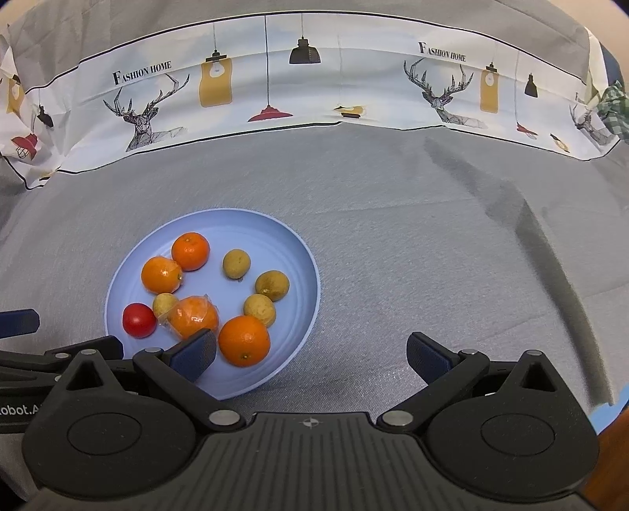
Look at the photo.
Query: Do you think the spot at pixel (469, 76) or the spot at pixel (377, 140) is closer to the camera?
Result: spot at pixel (377, 140)
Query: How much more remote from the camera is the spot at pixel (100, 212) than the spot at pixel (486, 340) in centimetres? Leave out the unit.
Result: 10.2
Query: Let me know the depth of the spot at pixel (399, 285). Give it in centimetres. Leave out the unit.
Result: 27.3
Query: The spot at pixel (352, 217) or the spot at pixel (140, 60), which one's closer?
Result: spot at pixel (352, 217)
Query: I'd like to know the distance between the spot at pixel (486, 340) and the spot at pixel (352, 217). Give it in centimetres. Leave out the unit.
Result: 19.6
